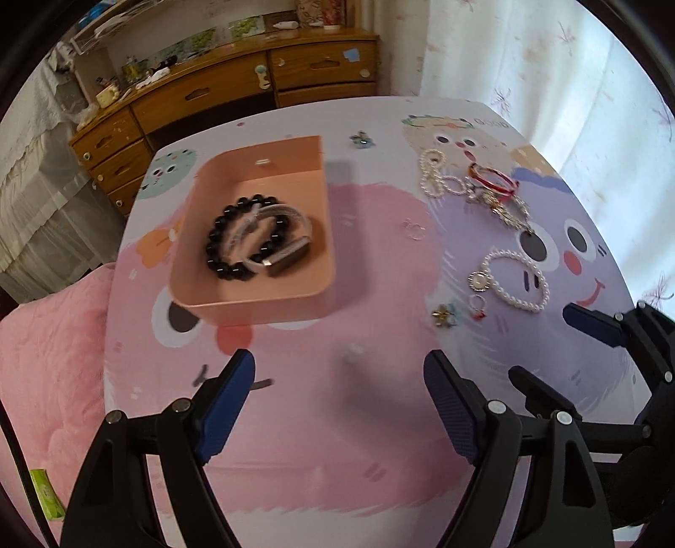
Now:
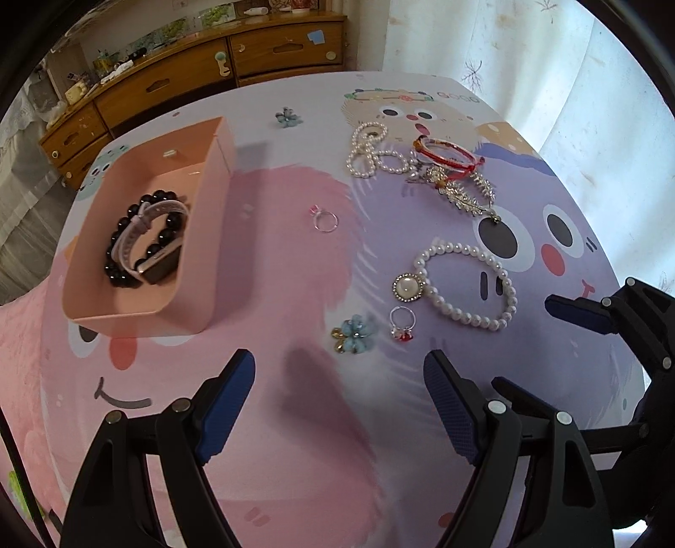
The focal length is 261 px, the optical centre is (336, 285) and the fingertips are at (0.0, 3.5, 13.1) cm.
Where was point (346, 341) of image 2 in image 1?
[443, 319]
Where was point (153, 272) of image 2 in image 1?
[278, 265]
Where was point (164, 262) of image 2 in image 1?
[290, 257]
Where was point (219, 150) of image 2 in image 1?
[322, 165]
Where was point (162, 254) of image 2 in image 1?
[291, 249]
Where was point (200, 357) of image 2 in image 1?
[326, 338]
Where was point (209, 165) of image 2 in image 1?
[322, 178]
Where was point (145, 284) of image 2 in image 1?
[261, 277]
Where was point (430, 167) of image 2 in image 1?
[483, 191]
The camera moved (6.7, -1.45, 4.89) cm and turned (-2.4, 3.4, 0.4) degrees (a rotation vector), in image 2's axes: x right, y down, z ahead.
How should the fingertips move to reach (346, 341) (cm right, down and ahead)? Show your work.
Same point in image 1: (443, 319)
Lens distortion: too large to triangulate
Depth ≈ 15.0 cm
Right of the camera = (x − centre x) × depth / focal length = (346 − 336) × 15.0 / 261 = 0.6 cm
Down from the camera = (y − centre y) × depth / focal length = (341 − 285) × 15.0 / 261 = 3.2 cm
From the fingertips = (right, down, depth) − fingertips = (0.6, 3.2, 15.0) − (0.0, 3.5, 13.1) = (0.6, -0.3, 1.9) cm
Would the fingertips close on that exact spot? no
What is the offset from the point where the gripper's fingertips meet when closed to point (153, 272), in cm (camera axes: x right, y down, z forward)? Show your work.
Same point in image 1: (278, 265)
Lens distortion: too large to triangulate
Depth ≈ 14.6 cm
Right of the camera ≈ -12.5 cm
Down from the camera ≈ -0.9 cm
From the fingertips = (right, down, depth) − fingertips = (-12.5, -0.9, 14.6) − (0.0, 3.5, 13.1) = (-12.5, -4.4, 1.5) cm
Would the fingertips close on that exact spot? no
